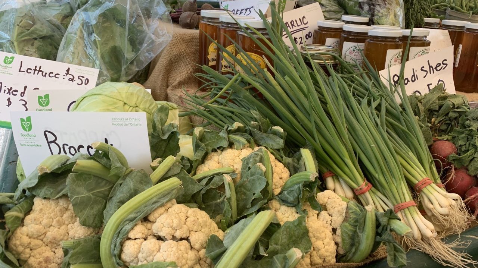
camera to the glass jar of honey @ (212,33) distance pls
Approx. 103.3 cm

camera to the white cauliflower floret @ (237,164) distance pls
Approx. 69.5 cm

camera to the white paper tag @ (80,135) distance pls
Approx. 68.5 cm

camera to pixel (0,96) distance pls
Approx. 93.0 cm

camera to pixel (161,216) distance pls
Approx. 58.7 cm

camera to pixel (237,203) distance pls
Approx. 65.4 cm

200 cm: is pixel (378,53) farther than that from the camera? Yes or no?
No

